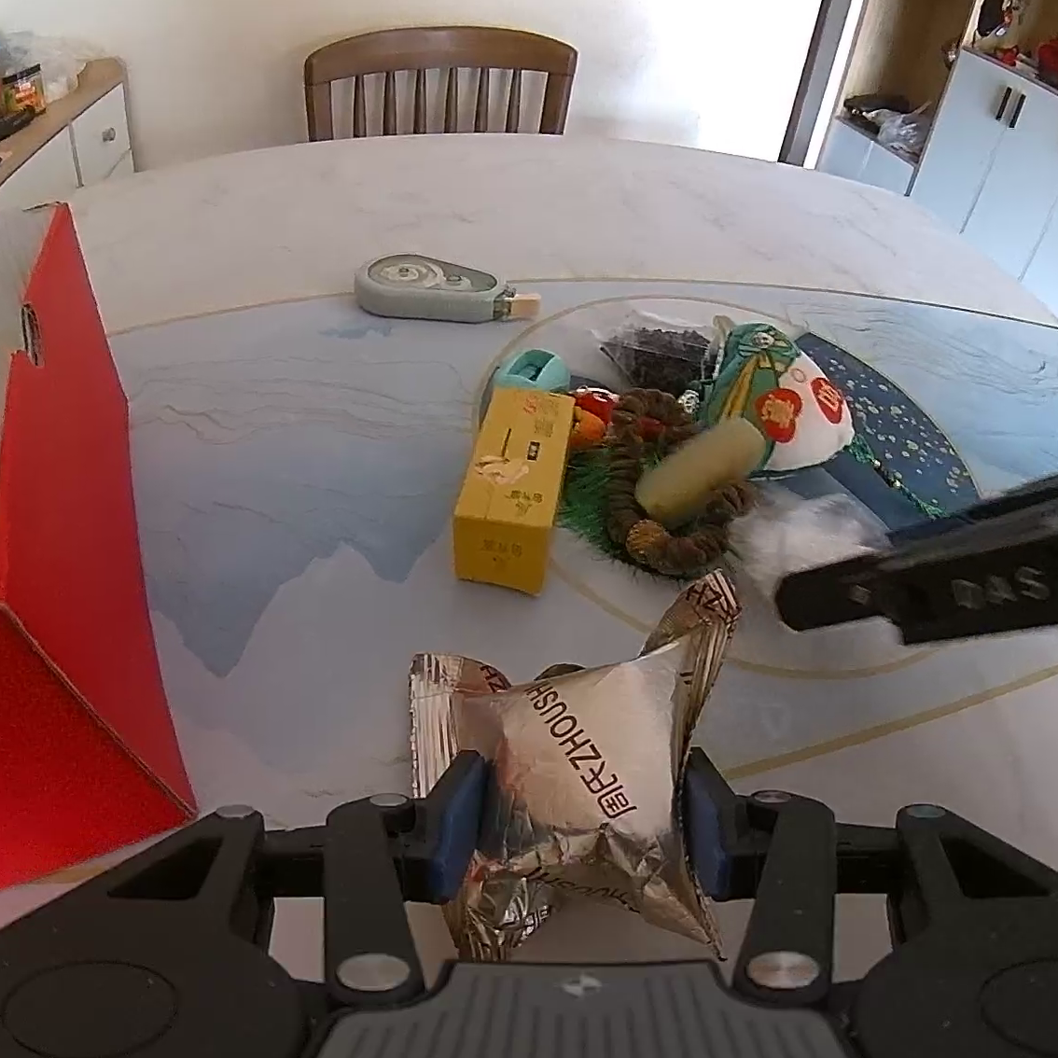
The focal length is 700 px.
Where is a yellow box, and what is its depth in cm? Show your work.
Location: (511, 489)
Edges: (464, 479), (559, 496)
Span in pixels = √((559 − 464)² + (496 − 479)²) = 97 px
Actual span ≈ 3.0 cm
Distance = focal length × actual span / span in pixels = 700 × 3.0 / 97 = 21.6 cm
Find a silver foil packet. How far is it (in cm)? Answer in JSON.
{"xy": [589, 750], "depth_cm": 13.5}
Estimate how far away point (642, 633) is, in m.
0.228
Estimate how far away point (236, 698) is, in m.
0.193
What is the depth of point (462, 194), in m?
0.426
